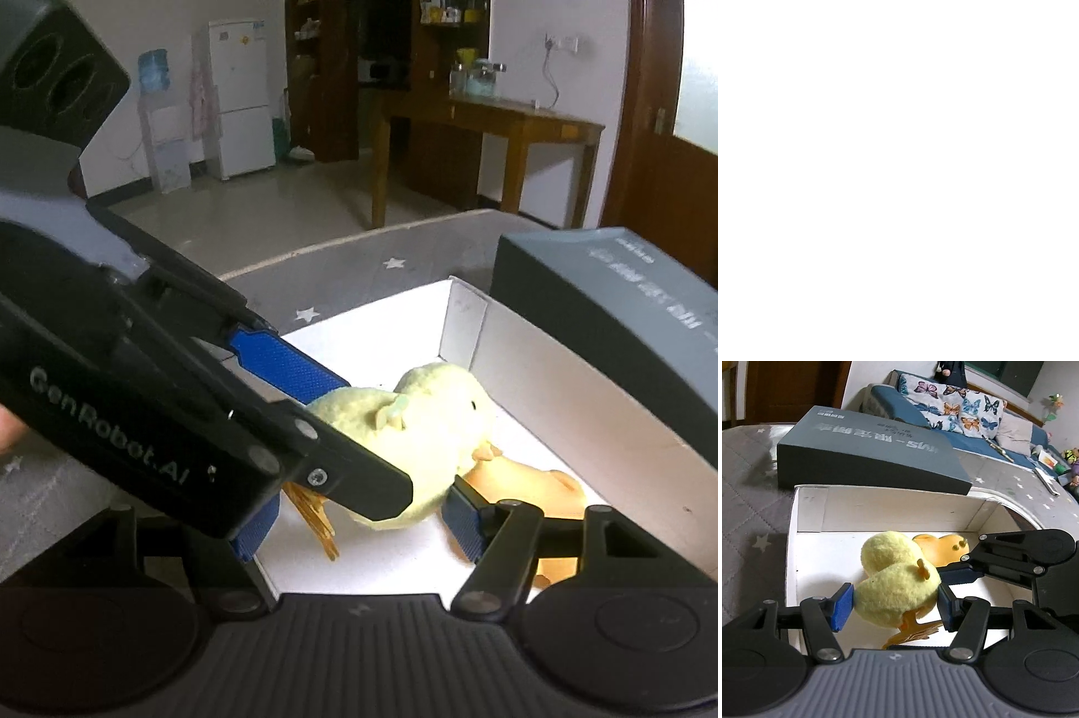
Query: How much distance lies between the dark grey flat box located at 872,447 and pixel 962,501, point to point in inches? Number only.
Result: 5.6
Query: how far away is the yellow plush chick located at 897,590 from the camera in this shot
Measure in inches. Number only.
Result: 5.4
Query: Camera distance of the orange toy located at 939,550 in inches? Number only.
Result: 9.0
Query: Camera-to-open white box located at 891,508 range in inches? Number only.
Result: 10.1
